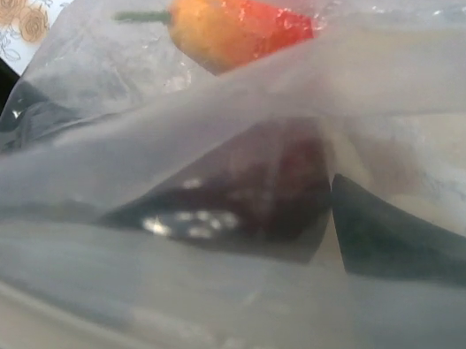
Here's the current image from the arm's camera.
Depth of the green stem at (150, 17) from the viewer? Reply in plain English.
Somewhere near 22.6 cm.

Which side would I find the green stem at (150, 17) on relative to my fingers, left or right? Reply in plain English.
I'd say left.

